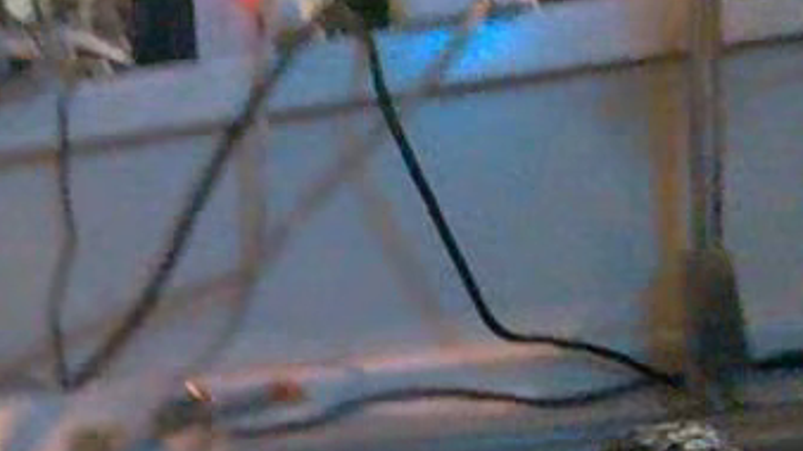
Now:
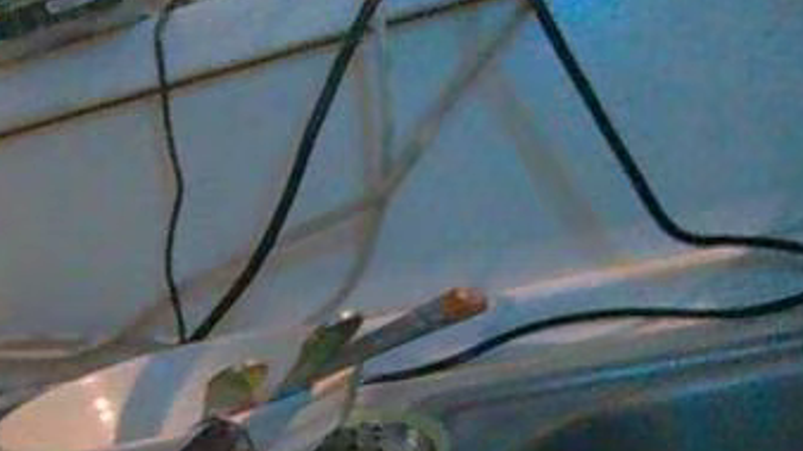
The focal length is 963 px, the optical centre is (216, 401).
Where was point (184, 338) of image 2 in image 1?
[65, 380]
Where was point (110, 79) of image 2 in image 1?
[14, 138]
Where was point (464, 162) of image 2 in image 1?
[327, 247]
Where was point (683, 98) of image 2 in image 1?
[514, 213]
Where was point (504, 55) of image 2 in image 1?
[369, 159]
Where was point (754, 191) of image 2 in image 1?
[568, 298]
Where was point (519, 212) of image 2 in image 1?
[372, 296]
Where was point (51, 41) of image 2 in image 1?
out of view
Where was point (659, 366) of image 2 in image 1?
[476, 443]
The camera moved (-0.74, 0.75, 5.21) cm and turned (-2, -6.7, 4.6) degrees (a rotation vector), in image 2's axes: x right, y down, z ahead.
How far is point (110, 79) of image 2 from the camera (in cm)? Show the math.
In image 1: (14, 138)
Lens distortion: small
Without the rotation = (14, 138) rotated by (2, 6.7, -4.6) degrees = (106, 119)
Disparity in y = 119 - 79 = 40 px
Pixels from centre = 119 - 401 = -282 px
Depth = (focal length * move down - pixels from centre * move ahead) / disparity = (963 * 0.75 - (-282) * 5.21) / 40 = (722.25 - (-1469.22)) / 40 = 2191.47 / 40 = 54.8 cm
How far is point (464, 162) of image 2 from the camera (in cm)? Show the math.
In image 1: (327, 247)
Lens distortion: small
Without the rotation = (327, 247) rotated by (2, 6.7, -4.6) degrees = (430, 196)
Disparity in x = 430 - 464 = -34 px
Pixels from centre = 430 - 216 = 214 px
Depth = (focal length * move right - pixels from centre * move ahead) / disparity = (963 * (-0.74) - 214 * 5.21) / (-34) = (-712.62 - 1114.94) / (-34) = -1827.56 / (-34) = 53.8 cm
